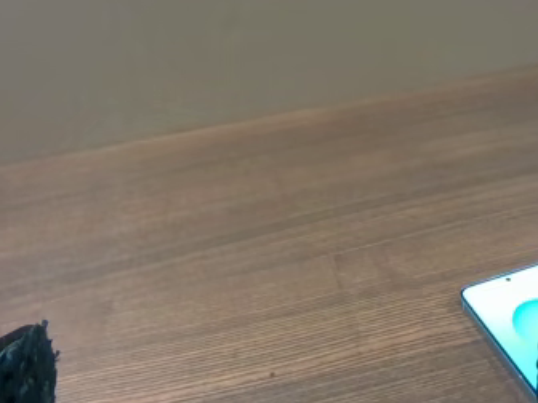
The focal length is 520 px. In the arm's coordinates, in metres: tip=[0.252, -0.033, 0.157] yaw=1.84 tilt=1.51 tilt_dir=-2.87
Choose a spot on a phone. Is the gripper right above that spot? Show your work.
Phone: pixel (529, 303)
Where the gripper would land: below the picture
Gap right in the picture ≈ 0.113 m
Gap up in the picture ≈ 0.166 m
Picture right, in the arm's axes = (cos(yaw), sin(yaw)) = (cos(1.84), sin(1.84)) = (-0.266, 0.964)
Picture up, in the arm's axes = (-sin(yaw), cos(yaw)) = (-0.964, -0.266)
Move = gap right · picture right + gap up · picture up = 0.113 · (-0.266, 0.964) + 0.166 · (-0.964, -0.266) = (-0.190, 0.065) m
Goal = tip + move = (0.252, -0.033) + (-0.190, 0.065) = (0.062, 0.032) m
Length of the move = √((-0.190)² + 0.065²) = 0.201 m
Lined up (within 0.02 m)? 0.201 ≥ 0.02, so no
